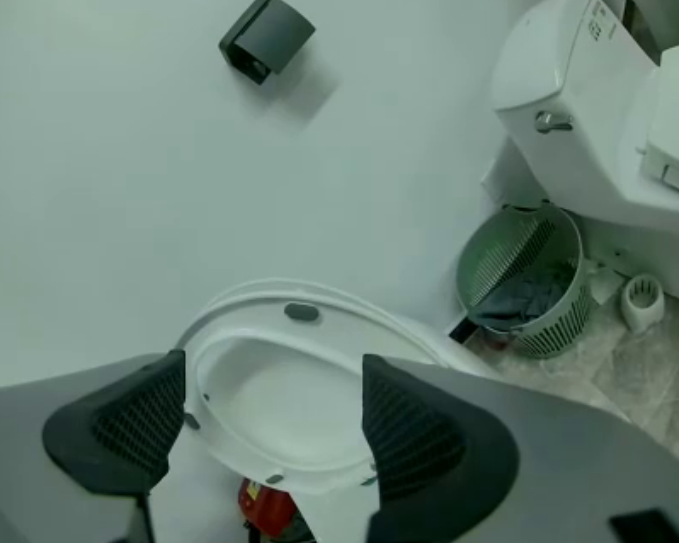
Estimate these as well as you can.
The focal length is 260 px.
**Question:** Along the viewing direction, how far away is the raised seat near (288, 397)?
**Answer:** 0.400 m

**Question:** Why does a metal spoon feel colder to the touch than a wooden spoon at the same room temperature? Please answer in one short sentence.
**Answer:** Metal conducts heat away from the hand faster than wood does.

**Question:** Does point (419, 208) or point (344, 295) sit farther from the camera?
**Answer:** Point (419, 208)

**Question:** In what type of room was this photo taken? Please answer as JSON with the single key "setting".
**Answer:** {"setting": "bathroom"}

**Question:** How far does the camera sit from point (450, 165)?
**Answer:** 0.666 m

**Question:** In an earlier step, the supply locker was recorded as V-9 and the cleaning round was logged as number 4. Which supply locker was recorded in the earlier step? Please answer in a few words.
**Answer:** Locker V-9

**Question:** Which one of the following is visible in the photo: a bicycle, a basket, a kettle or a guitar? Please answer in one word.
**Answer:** Basket

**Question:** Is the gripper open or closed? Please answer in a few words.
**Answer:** The gripper is open.

